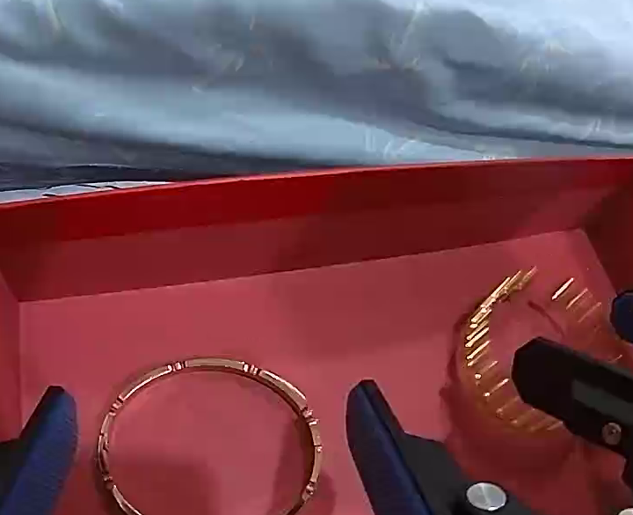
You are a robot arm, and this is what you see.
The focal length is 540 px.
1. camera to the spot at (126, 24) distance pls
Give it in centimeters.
21.1 centimeters
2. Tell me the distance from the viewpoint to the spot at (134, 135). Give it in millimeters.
257 millimeters
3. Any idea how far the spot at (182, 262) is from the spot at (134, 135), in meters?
0.129 meters
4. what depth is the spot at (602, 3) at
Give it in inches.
13.1 inches
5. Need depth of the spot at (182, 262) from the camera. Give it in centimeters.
15.8 centimeters
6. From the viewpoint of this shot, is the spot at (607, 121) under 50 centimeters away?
yes
